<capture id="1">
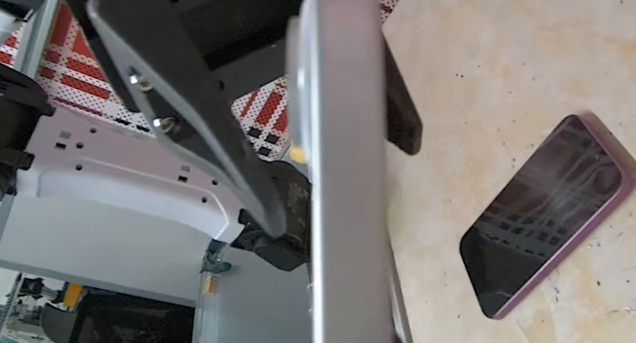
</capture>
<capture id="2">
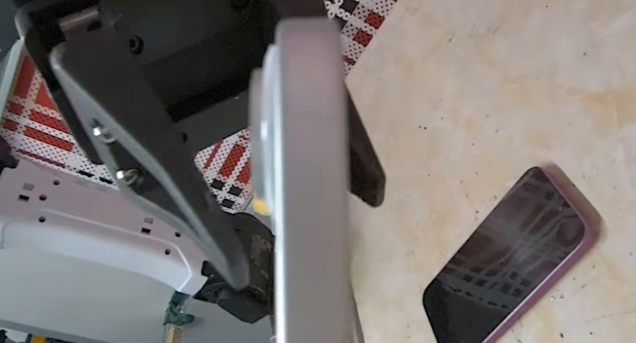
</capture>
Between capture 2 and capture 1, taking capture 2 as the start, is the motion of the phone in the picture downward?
no
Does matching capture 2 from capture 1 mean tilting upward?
yes
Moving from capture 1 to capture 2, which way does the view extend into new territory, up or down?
up
